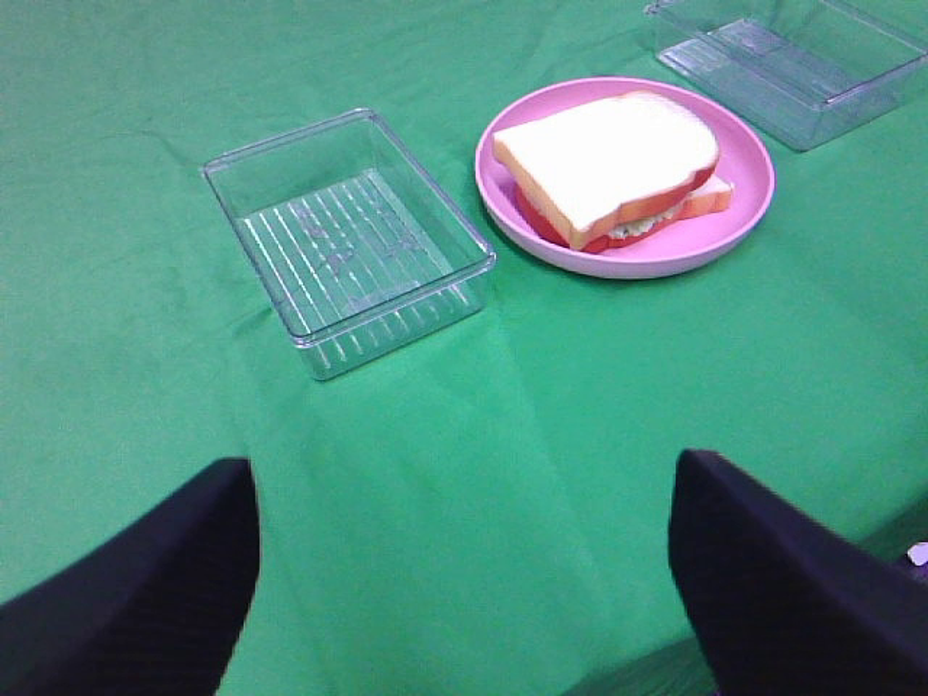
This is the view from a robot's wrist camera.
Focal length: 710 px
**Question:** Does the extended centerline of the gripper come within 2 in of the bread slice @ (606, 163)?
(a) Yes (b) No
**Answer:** (b)

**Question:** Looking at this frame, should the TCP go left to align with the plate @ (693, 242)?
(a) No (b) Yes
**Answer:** (a)

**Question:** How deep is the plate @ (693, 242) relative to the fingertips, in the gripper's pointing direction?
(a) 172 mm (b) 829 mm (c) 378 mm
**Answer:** (c)

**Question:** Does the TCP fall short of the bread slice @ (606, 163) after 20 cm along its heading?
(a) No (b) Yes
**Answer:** (b)

